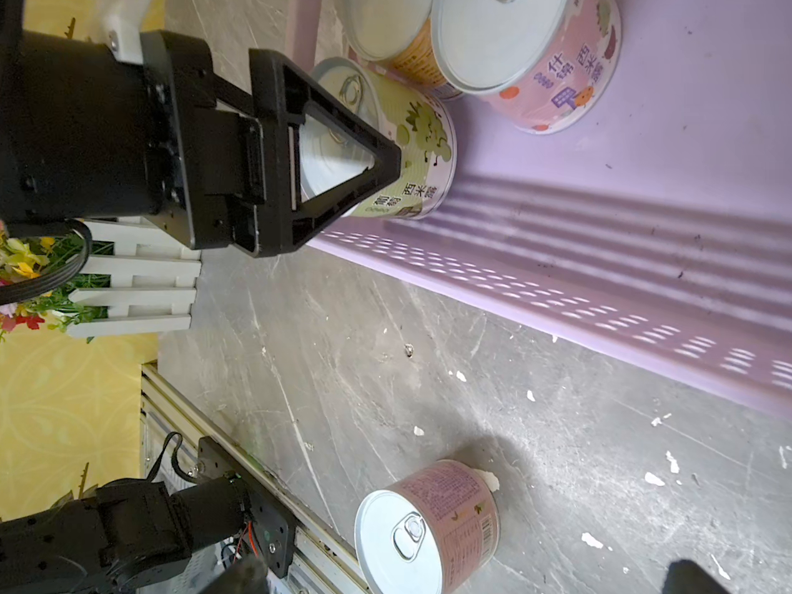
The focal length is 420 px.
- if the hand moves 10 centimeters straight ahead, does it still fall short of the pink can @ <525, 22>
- yes
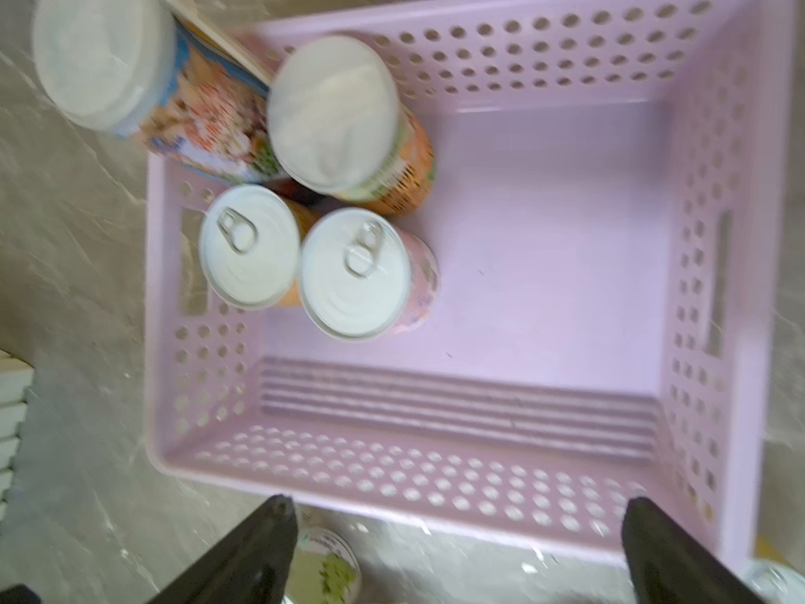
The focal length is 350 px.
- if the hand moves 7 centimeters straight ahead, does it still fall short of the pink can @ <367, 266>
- yes
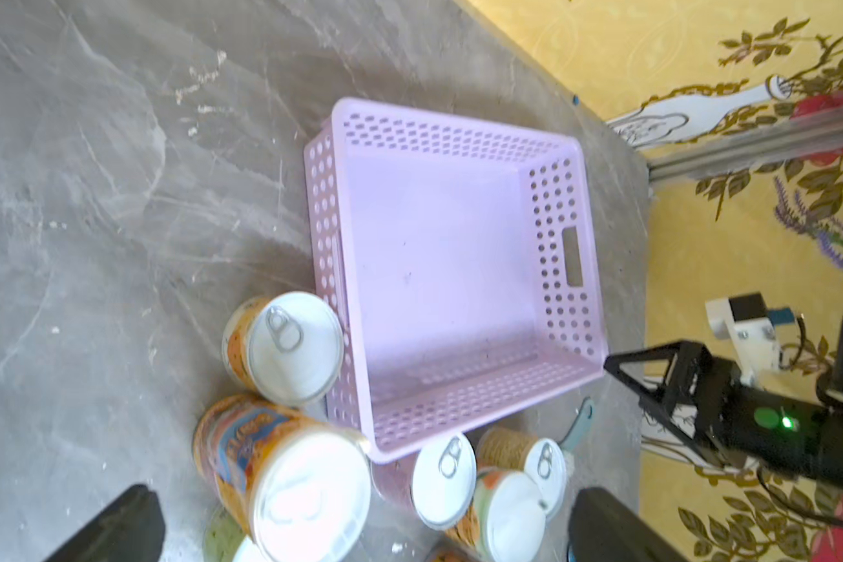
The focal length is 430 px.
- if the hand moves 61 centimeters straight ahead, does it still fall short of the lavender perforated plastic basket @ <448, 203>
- no
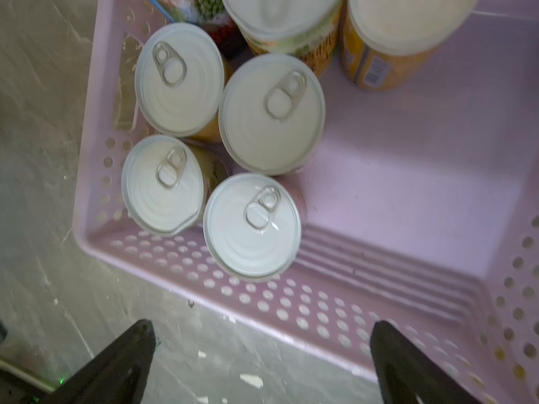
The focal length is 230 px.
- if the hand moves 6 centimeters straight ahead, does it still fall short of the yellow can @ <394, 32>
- yes
